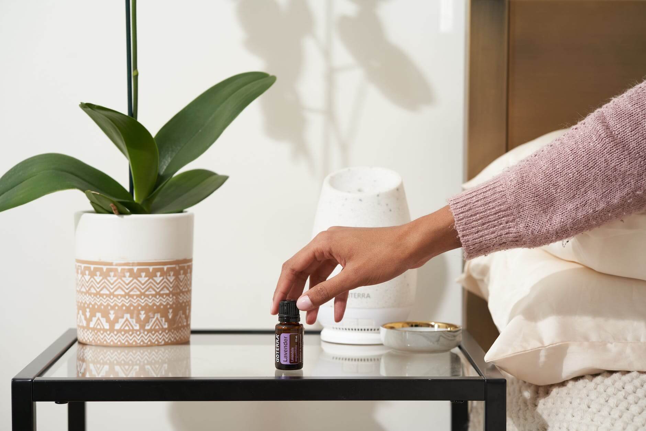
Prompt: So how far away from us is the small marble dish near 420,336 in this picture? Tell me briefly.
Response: Its depth is about 104.6 centimetres.

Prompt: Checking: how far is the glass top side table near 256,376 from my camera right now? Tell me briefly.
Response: 95.4 centimetres, roughly.

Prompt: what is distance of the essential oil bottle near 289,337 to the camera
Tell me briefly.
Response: The camera is 96.7 centimetres from the essential oil bottle near 289,337.

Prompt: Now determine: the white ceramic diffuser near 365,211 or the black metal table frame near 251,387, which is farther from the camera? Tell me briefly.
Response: the white ceramic diffuser

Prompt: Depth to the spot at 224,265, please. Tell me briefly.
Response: Depth: 136.8 centimetres.

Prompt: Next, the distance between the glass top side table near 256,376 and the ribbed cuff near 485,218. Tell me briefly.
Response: About 28.1 centimetres, straight-line.

